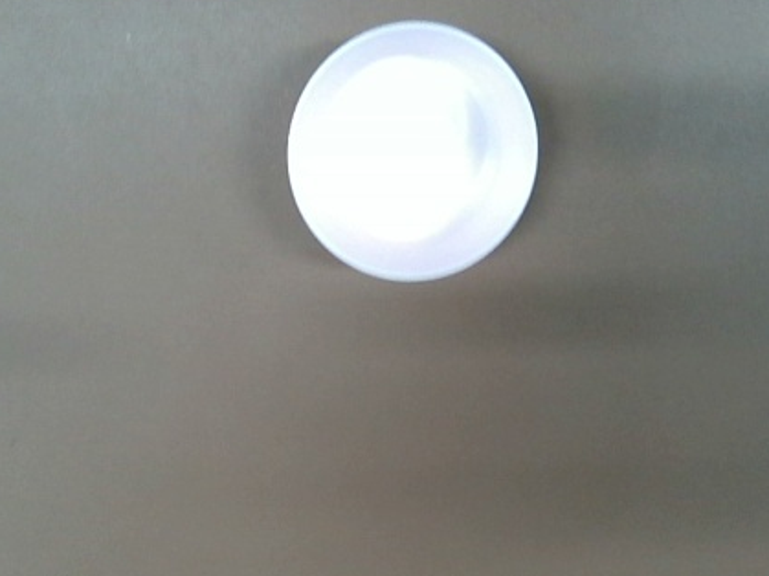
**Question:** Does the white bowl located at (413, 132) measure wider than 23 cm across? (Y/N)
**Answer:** N

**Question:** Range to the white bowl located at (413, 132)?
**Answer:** 37.0 cm

